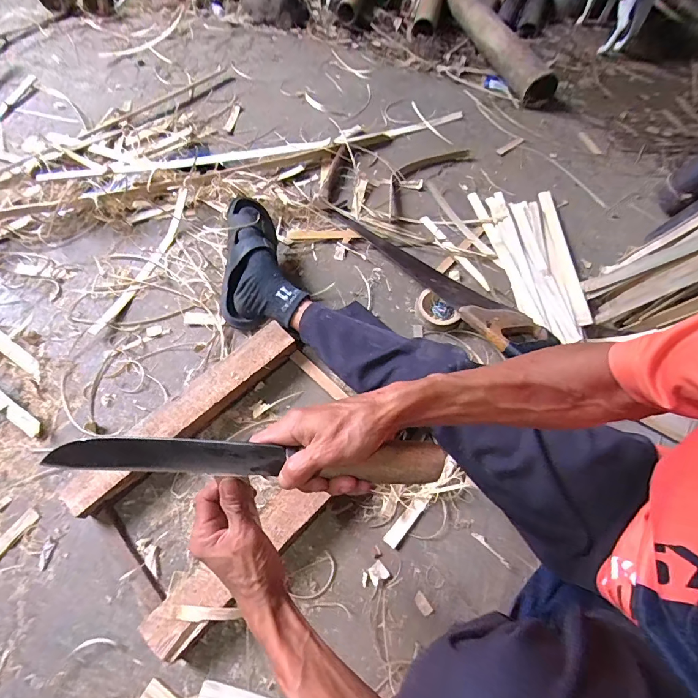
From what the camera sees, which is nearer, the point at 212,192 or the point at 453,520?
the point at 453,520

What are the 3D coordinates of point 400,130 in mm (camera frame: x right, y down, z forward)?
(136, -575, 1031)

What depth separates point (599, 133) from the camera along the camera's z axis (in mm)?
1122

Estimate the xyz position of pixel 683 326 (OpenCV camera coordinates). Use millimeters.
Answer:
(233, -16, 273)

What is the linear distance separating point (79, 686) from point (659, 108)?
1.881 m

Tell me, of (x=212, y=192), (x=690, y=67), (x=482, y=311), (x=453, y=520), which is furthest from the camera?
(x=690, y=67)

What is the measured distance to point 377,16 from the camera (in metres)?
1.397

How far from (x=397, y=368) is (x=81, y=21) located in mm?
1569

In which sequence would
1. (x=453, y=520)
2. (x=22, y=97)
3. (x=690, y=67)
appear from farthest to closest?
(x=690, y=67) → (x=22, y=97) → (x=453, y=520)

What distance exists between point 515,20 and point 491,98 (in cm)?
63.3

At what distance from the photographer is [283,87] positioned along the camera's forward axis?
43.75 inches

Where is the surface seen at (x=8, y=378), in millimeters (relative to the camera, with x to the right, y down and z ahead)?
(-569, 49, 655)

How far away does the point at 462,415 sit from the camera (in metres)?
0.317

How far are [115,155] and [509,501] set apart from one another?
3.486 ft

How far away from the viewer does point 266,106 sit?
107.0cm

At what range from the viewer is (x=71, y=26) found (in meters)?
1.234

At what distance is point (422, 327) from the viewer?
0.724 metres

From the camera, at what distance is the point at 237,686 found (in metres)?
0.472

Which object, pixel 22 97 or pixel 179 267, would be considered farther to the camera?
pixel 22 97

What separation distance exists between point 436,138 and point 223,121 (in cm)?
55.6

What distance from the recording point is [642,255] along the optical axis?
706mm

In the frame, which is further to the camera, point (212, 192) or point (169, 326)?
point (212, 192)

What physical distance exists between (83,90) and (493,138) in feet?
3.649
